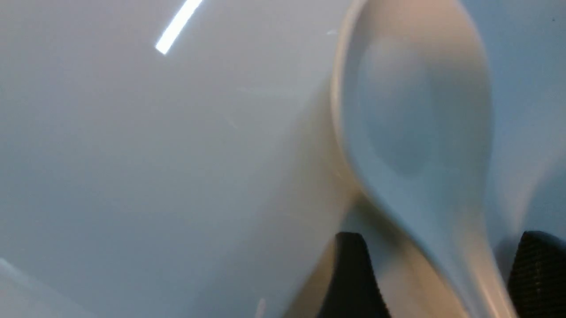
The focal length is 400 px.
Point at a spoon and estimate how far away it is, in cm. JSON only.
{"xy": [411, 100], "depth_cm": 11.9}
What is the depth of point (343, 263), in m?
0.100
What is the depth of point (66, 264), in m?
0.106
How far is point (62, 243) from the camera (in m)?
0.105
